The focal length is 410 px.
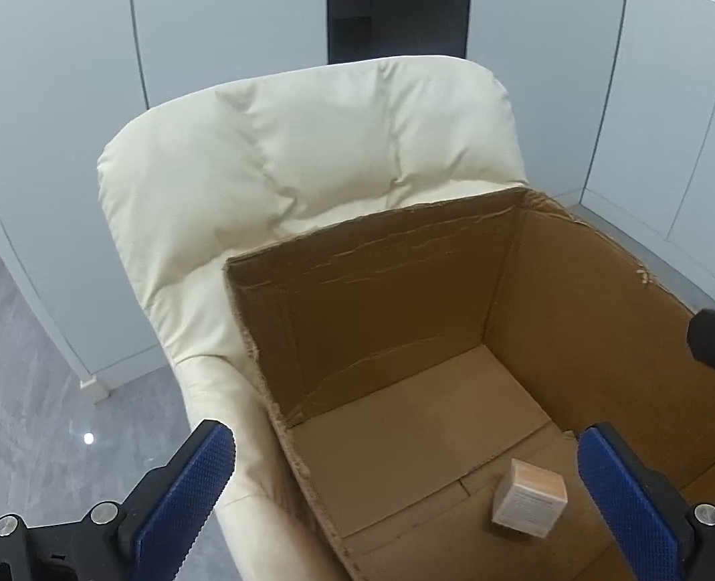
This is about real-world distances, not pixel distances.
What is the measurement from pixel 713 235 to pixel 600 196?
52.3cm

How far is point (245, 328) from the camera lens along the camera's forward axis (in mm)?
224

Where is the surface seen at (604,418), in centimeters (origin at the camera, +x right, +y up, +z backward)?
(23.6, -12.3, -33.0)

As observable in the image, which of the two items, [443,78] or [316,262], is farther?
[443,78]

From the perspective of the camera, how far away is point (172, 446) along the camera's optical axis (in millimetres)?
854

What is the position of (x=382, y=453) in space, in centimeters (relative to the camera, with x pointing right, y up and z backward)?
(2.3, -16.1, -38.3)

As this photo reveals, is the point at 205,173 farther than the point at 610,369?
Yes

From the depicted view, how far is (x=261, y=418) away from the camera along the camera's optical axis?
33.5 cm

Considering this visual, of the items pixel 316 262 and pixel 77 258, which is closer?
pixel 316 262

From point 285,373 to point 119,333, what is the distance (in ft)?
2.465

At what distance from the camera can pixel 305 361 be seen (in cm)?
37.1

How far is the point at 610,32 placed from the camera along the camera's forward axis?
1.041 meters

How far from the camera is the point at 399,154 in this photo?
1.610 feet

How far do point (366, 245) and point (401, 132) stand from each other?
233 mm

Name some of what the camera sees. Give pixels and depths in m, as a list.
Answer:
- small peach box [528, 498]: 0.278 m

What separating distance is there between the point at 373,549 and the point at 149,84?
80.0cm

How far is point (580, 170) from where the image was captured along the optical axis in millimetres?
1435

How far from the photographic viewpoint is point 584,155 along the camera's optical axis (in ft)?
4.553
